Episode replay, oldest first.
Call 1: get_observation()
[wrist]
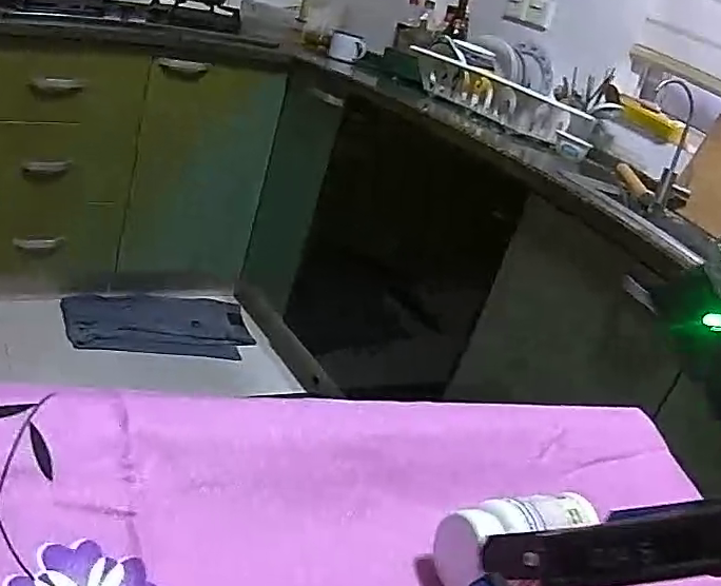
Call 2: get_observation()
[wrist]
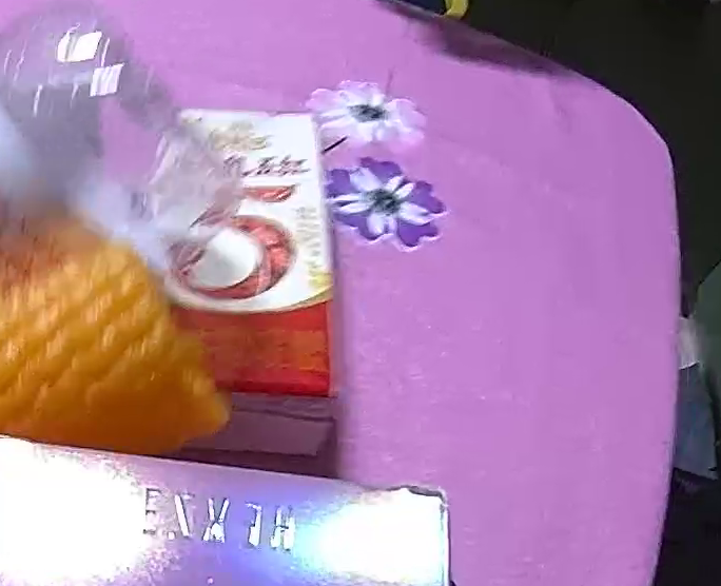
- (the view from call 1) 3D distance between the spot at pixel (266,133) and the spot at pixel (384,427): 1.54 metres.
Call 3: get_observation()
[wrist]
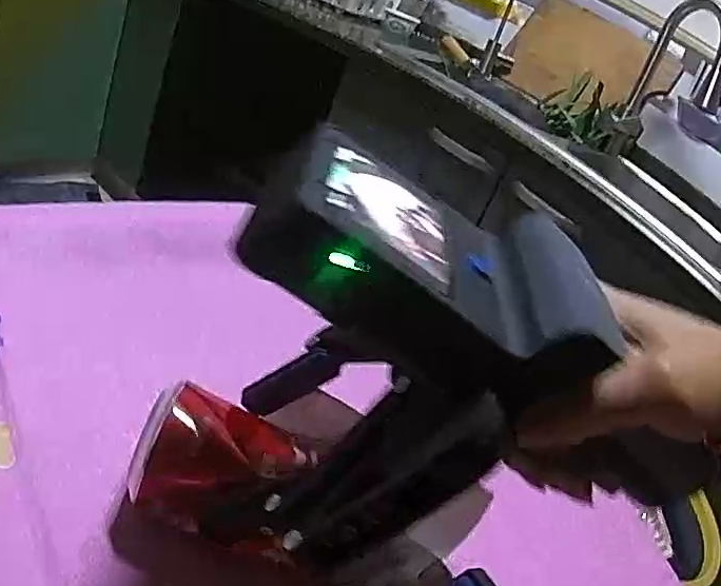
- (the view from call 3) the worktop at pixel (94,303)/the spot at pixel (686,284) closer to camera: The worktop at pixel (94,303).
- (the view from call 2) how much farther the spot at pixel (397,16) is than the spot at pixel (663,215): 0.06 metres.
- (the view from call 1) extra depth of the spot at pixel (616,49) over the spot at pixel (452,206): 0.28 metres.
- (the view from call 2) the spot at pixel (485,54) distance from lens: 0.35 metres.
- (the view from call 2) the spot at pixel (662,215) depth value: 0.30 metres.
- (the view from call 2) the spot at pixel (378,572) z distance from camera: 0.09 metres.
